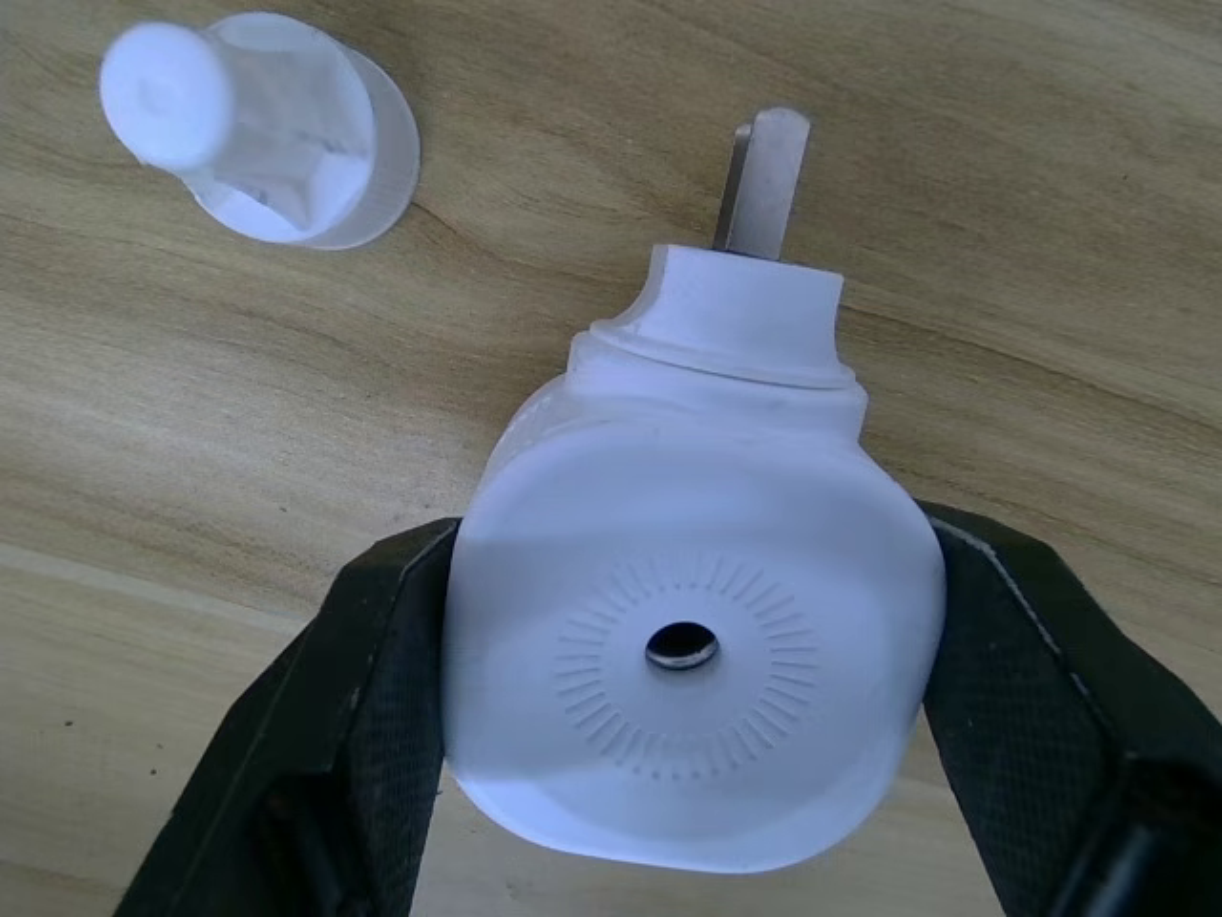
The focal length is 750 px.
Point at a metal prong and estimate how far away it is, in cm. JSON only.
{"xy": [762, 184], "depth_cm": 8.6}
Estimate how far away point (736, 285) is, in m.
0.08
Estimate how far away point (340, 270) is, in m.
0.11
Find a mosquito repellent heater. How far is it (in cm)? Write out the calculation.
Position in the image: (692, 652)
Opposite edges: (664, 864), (752, 126)
Span in the image = sqrt((752 - 664)^2 + (864 - 126)^2) = 743 px
True span ≈ 8.7 cm
Depth = focal length * true span / span in the image = 750 * 8.7 / 743 = 8.8 cm
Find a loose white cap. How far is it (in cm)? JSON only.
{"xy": [270, 132], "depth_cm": 8.1}
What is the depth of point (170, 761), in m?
0.14
